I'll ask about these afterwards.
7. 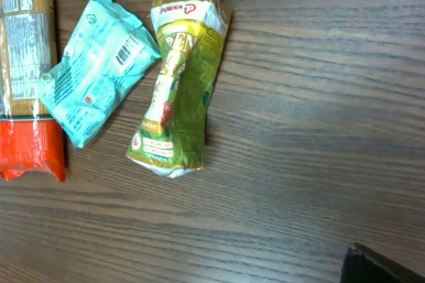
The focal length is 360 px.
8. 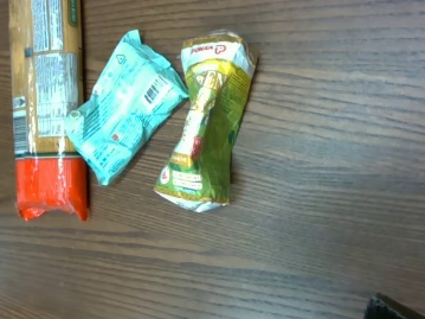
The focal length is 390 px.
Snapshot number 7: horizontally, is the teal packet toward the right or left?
left
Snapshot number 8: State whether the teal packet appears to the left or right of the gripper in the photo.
left
